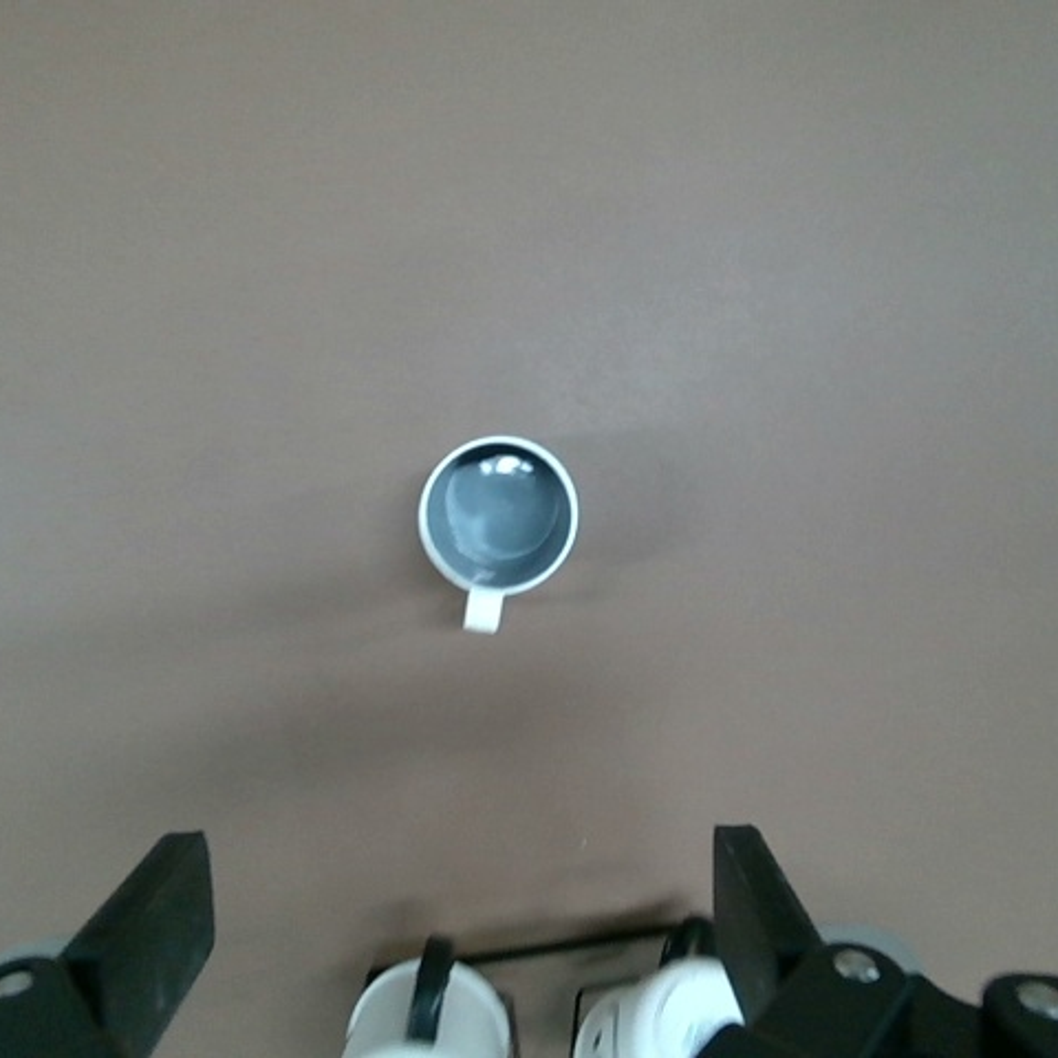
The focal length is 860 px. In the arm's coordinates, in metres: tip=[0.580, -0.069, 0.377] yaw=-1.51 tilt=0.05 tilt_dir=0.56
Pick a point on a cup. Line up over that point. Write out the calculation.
Cup: at (497, 519)
Going straight down, the gripper lands at: (510, 581)
Gap right in the picture ~ -0.006 m
Gap up in the picture ~ 0.042 m
Picture right, in the arm's axes = (cos(yaw), sin(yaw)) = (cos(-1.51), sin(-1.51)) = (0.061, -0.998)
Picture up, in the arm's axes = (-sin(yaw), cos(yaw)) = (0.998, 0.061)
Move = gap right * picture right + gap up * picture up = -0.006 * (0.061, -0.998) + 0.042 * (0.998, 0.061) = (0.042, 0.009) m
New position = tip + move = (0.580, -0.069) + (0.042, 0.009) = (0.622, -0.060) m
Distance to move = sqrt(0.042**2 + 0.009**2) = 0.043 m
Already lined up (within 0.02 m)? 0.043 >= 0.02, so no
